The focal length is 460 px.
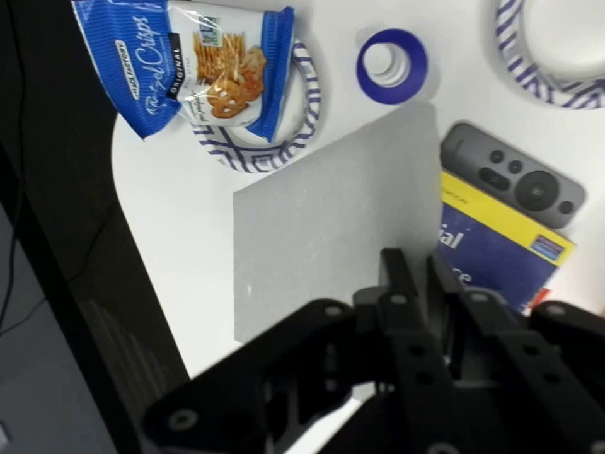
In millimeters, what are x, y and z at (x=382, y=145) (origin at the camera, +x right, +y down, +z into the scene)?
(31, -31, 178)

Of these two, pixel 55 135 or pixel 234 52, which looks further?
pixel 55 135

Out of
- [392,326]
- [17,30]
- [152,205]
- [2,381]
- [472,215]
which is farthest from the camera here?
[17,30]

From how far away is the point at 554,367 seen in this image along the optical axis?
0.090 meters

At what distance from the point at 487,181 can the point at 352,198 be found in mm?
297

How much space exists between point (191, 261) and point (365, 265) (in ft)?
1.445

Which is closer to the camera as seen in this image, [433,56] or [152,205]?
[433,56]

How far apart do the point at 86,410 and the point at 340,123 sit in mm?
1628

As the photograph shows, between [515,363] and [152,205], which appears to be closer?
[515,363]

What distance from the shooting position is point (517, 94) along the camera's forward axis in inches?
16.44

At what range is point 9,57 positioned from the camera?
5.263 feet

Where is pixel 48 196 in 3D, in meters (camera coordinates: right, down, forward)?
(-0.907, -0.109, 1.705)

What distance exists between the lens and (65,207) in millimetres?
1693

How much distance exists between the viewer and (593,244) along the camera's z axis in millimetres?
429

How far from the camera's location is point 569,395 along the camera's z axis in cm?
8.1

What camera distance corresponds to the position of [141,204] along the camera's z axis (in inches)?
23.40

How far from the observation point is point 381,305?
0.405 feet

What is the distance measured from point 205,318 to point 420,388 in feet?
1.801

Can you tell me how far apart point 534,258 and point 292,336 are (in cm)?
36.8

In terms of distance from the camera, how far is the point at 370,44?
1.040ft

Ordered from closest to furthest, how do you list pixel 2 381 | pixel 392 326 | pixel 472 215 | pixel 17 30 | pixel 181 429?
pixel 181 429 → pixel 392 326 → pixel 472 215 → pixel 2 381 → pixel 17 30

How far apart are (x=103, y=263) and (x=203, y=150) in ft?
4.343

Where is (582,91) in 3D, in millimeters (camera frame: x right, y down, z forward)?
(235, -113, 376)
